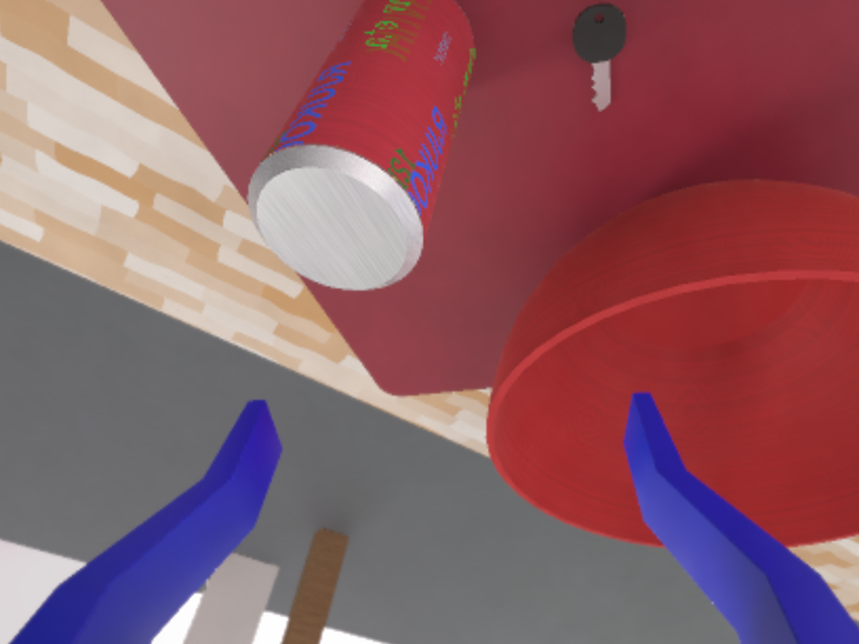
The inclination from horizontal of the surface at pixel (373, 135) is 90 deg.
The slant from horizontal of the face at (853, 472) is 81 deg.
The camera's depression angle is 42 deg.
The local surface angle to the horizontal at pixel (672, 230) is 81 deg.
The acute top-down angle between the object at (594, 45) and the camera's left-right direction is 76 deg.
